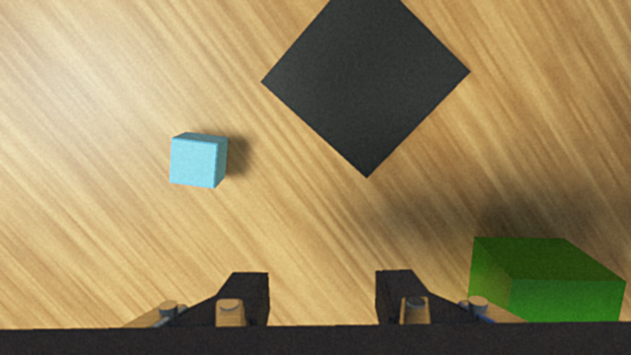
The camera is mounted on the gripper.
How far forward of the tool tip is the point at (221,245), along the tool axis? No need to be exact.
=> The approach-axis offset between the TCP and the point at (221,245) is 7cm.
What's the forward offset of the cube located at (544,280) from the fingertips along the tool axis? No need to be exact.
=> Projected onto the approach axis, the distance from the fingertips to the cube located at (544,280) comes to 2cm.
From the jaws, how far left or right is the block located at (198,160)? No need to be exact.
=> Laterally, the block located at (198,160) lies away from the gripper tips by 5cm left.
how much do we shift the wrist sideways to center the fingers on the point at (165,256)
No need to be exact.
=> The left/right gap between the gripper fingers and the point at (165,256) measures 7cm left.
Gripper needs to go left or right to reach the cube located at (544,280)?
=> To reach the cube located at (544,280), the hand has to go right.
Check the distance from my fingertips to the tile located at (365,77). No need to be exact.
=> The straight-line distance between the gripper tips and the tile located at (365,77) is 9cm.
